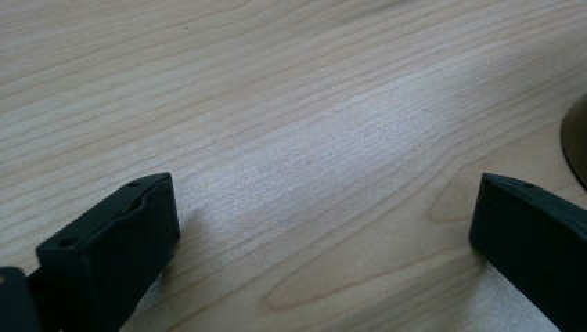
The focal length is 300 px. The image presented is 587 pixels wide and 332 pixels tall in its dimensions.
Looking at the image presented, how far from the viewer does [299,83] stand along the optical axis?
0.411 ft

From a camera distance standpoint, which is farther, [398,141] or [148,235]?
[398,141]

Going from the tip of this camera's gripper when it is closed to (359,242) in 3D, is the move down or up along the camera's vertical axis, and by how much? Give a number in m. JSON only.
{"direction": "down", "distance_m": 0.019}

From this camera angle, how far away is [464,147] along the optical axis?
0.113 metres

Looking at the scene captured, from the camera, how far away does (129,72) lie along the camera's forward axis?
0.127 meters

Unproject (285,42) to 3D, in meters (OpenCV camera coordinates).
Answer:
(-0.003, -0.056, 0.135)

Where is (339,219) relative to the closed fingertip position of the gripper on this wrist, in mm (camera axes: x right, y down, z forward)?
(5, 11, -11)

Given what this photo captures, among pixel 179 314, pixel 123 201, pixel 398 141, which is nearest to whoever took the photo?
pixel 123 201

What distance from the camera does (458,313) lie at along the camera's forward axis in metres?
0.089

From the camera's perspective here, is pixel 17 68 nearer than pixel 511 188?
No

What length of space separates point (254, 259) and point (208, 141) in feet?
0.154

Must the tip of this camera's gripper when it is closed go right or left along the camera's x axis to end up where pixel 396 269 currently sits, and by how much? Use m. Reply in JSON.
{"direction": "right", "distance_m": 0.022}

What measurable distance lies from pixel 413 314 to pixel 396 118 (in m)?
0.070

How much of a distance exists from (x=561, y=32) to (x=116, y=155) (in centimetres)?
20.2

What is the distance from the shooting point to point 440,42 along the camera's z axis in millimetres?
136

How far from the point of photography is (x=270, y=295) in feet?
0.298

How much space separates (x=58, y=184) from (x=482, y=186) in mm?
137

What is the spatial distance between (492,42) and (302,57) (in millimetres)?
88

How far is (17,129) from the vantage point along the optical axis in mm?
115

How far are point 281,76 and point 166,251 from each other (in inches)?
3.19

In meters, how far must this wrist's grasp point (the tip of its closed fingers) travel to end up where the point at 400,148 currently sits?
0.033

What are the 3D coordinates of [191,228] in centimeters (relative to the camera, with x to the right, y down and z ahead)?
(-3.3, 2.1, 9.9)

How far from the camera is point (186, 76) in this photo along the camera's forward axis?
4.98 inches

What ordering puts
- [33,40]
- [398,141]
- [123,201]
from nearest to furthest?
[123,201], [398,141], [33,40]

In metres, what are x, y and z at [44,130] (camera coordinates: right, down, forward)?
(-0.096, -0.013, 0.115)

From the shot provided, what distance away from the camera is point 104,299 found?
2.30 inches

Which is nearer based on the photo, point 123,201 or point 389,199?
point 123,201
